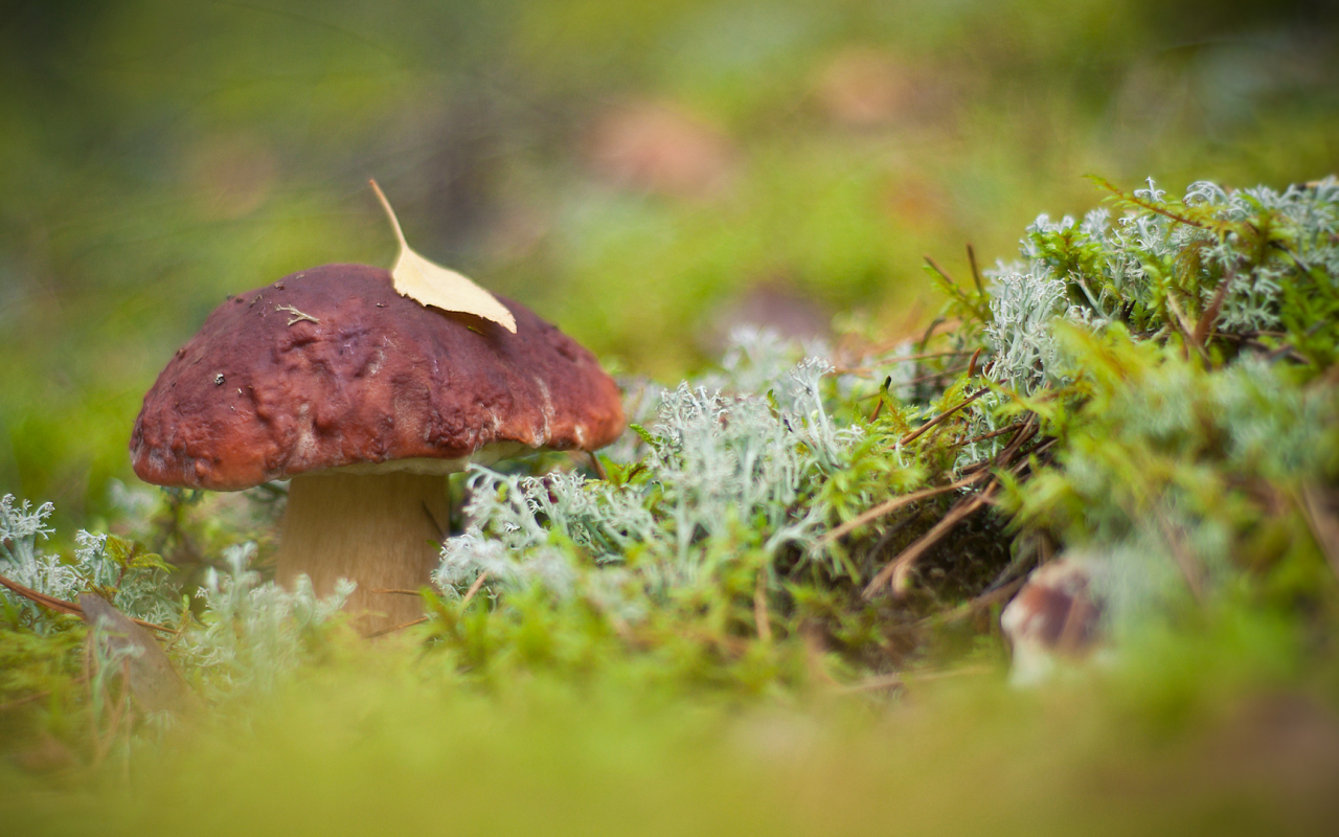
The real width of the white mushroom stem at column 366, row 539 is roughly 1.5 in.
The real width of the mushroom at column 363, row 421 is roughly 4.1 in.
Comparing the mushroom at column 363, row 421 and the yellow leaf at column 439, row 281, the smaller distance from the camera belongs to the mushroom.
